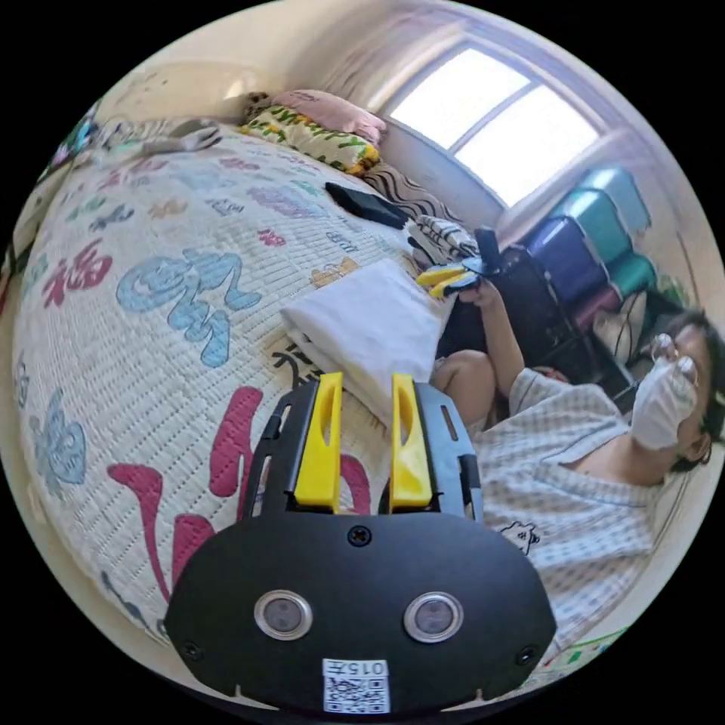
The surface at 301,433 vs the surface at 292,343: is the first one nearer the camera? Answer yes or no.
yes
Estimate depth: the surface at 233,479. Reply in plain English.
It's roughly 11.2 cm from the lens.
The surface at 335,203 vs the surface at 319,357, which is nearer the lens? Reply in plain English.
Looks like the surface at 319,357.
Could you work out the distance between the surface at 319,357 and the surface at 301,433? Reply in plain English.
It comes to 13.8 cm.
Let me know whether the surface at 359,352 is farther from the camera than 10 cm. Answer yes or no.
yes
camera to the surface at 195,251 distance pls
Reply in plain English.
Depth: 18.7 cm.
